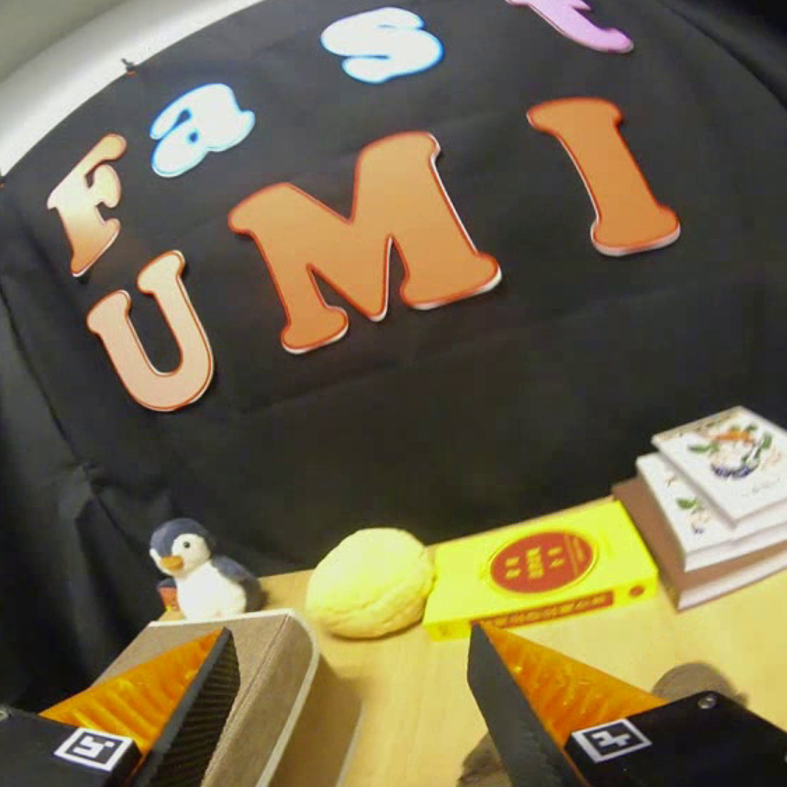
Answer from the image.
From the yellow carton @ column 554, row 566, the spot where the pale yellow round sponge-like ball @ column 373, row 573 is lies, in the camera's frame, 20.3 cm left, 0.7 cm down and 2.6 cm forward.
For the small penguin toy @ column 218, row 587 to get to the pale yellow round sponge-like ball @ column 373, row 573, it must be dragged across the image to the right.
